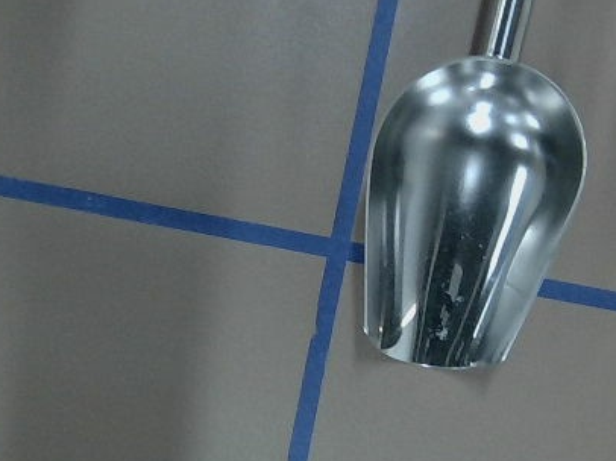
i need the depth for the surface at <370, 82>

14.0 inches

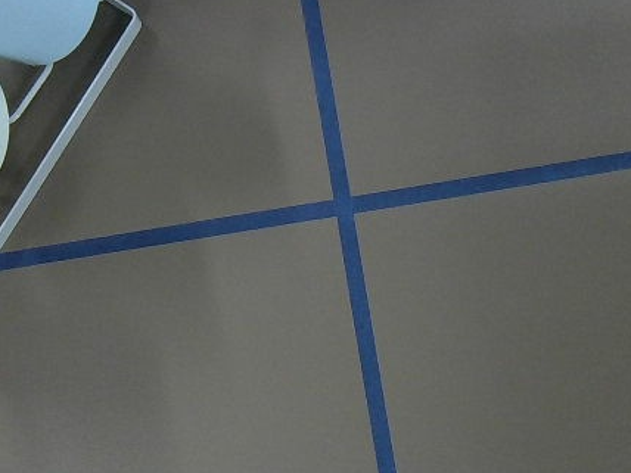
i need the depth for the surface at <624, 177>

15.8 inches

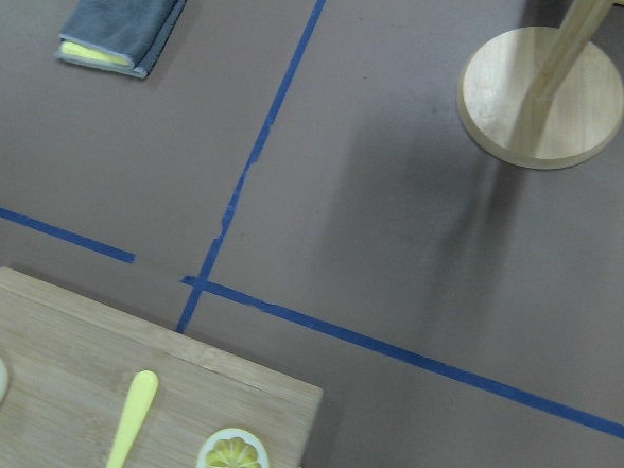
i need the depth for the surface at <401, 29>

20.4 inches

